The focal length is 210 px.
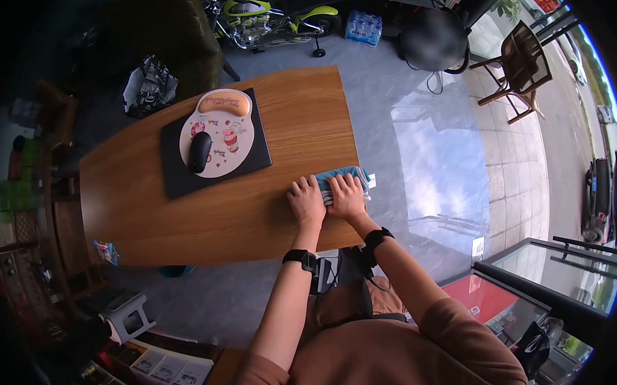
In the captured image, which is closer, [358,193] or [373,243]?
[373,243]

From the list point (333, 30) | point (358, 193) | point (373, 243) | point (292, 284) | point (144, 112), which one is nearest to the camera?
point (292, 284)

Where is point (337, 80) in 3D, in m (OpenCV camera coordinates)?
(0.079, -0.300, 0.506)

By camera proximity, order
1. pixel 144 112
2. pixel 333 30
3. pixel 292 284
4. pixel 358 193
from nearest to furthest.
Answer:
1. pixel 292 284
2. pixel 358 193
3. pixel 144 112
4. pixel 333 30

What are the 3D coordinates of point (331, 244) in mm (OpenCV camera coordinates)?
(56, 127, 509)

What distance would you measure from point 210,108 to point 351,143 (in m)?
0.387

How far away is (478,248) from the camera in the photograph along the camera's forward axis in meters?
1.226

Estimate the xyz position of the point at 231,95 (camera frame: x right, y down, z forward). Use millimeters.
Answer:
(-202, -257, 484)

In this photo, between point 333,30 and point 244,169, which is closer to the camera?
point 244,169

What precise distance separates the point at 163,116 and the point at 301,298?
63.6cm

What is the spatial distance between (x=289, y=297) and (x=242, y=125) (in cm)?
41.7

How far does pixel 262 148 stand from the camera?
0.502 m

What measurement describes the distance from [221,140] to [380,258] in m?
0.460

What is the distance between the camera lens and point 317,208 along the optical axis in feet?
1.468

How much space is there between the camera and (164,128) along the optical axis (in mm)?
499

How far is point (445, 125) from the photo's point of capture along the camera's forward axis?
122.8cm

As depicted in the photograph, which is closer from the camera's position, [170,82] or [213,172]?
[213,172]

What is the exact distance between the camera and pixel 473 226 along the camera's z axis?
1254mm

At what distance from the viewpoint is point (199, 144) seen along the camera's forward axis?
482mm

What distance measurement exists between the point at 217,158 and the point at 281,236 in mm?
262

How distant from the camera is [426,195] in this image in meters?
1.235

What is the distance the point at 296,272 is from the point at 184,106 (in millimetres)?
563

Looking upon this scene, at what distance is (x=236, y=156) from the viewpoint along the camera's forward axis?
1.636ft
